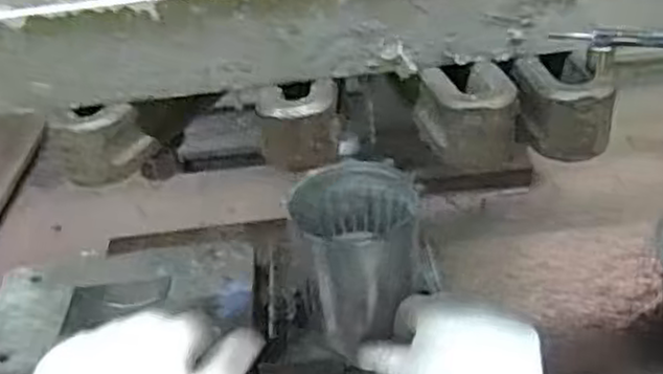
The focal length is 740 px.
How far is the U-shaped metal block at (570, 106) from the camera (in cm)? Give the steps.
Opposite edges: (563, 51), (564, 163)
True size ~ 4.2 cm
Size in the image = sqrt((564 - 563)**2 + (163 - 51)**2) = 112 px
Distance from the camera = focal length * true size / size in the image = 740 * 4.2 / 112 = 27.8 cm
